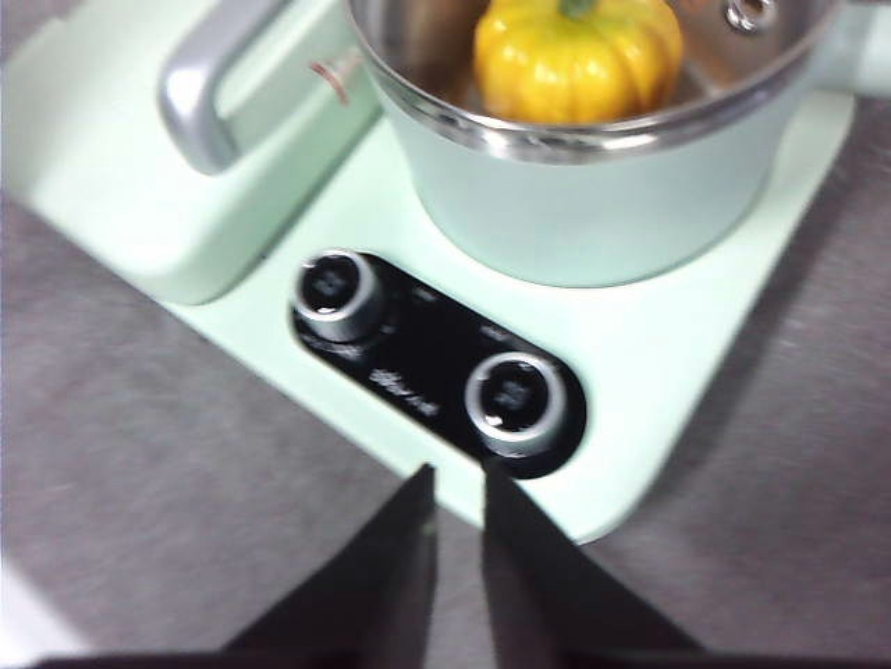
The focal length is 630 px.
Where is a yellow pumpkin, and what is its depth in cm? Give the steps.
Position in the image: (554, 62)
Endpoints: (475, 62), (681, 62)
Size in pixels = 681 − 475 = 206 px
True size ≈ 8.0 cm
Distance = focal length × true size / size in pixels = 630 × 8.0 / 206 = 24.5 cm
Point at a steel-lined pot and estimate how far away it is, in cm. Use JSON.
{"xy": [610, 202], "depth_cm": 19.8}
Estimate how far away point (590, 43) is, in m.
0.23
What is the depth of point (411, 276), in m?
0.26
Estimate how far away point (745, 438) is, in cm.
26.8
